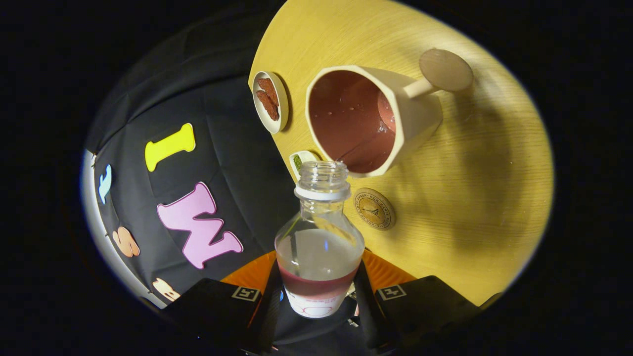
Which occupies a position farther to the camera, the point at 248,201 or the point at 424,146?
the point at 248,201

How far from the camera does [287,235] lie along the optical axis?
3.89 inches

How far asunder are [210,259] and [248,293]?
2.191 feet

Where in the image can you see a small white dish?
[303,158]

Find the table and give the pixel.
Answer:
(465,198)

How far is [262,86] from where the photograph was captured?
1.081 feet

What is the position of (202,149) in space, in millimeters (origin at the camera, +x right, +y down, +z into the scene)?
(-497, -169, 528)

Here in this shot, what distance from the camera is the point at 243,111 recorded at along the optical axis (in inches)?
24.02

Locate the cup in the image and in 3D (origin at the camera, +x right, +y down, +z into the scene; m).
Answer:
(376,118), at (0.059, -0.081, 0.154)

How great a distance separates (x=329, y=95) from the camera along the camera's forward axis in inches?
4.52

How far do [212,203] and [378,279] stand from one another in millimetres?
642

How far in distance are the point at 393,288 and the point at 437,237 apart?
0.184 meters

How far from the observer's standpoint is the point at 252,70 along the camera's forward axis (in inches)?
14.74

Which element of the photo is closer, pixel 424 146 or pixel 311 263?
pixel 311 263

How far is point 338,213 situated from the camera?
0.098m

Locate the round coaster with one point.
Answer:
(374, 208)

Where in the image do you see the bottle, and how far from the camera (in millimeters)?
(319, 242), 92 millimeters

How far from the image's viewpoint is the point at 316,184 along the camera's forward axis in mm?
91

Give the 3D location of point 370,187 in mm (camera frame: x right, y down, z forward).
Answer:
(85, 5, 267)

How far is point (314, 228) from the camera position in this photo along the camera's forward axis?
95 mm

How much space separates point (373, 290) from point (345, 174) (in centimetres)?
8.5
